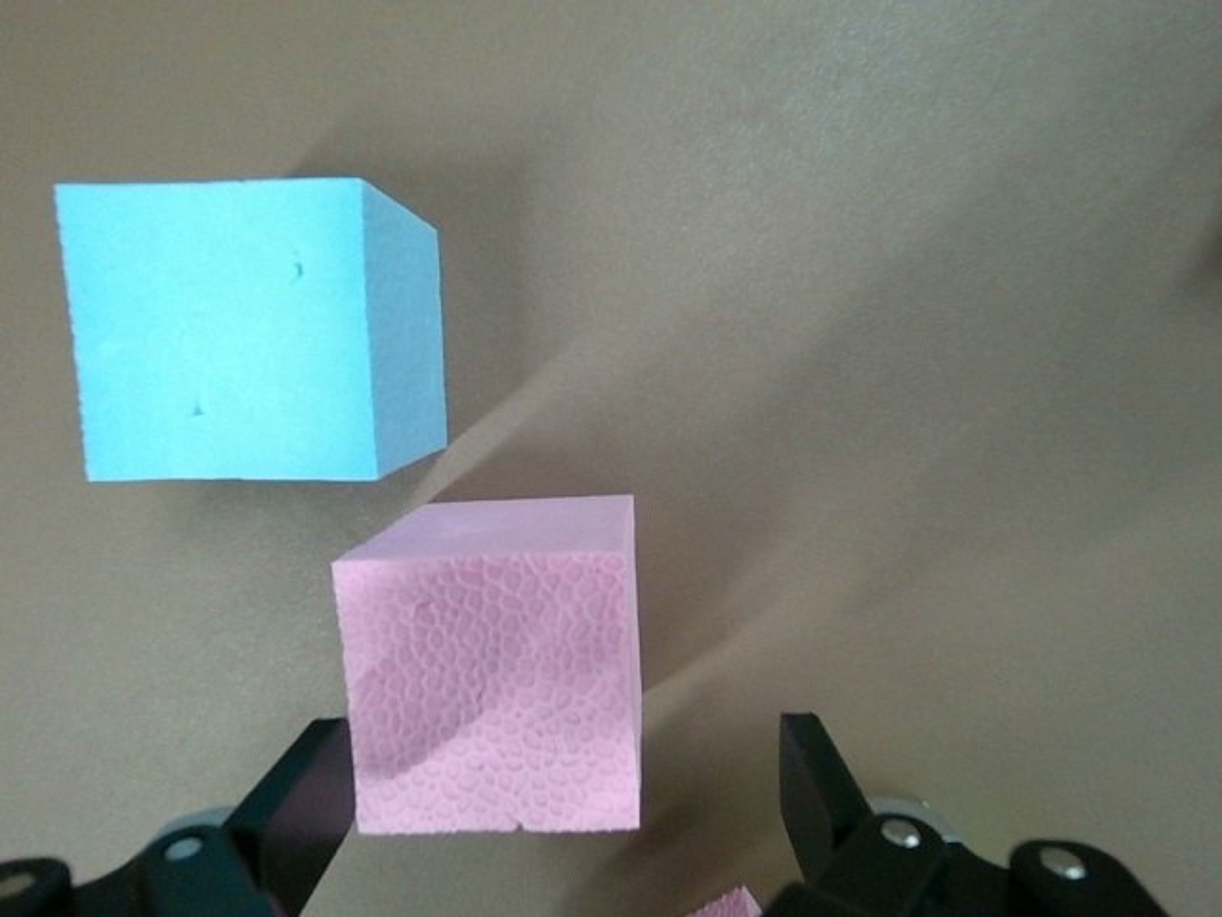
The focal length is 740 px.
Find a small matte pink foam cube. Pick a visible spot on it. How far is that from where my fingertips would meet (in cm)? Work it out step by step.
Where the fingertips would meet: at (566, 730), depth ≈ 16.4 cm
Small matte pink foam cube: at (489, 612), depth ≈ 14.9 cm
Ahead = object depth - fingertip depth = 14.9 - 16.4 = -1.5 cm
Right of the fingertips ≈ -1.4 cm
Down from the fingertips ≈ -2.9 cm
Total distance = √(ahead² + right² + down²) = √((-1.5)² + (-1.4)² + (-2.9)²) = 3.6 cm
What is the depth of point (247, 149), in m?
0.20
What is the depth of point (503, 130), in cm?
19.6
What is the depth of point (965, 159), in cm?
19.3
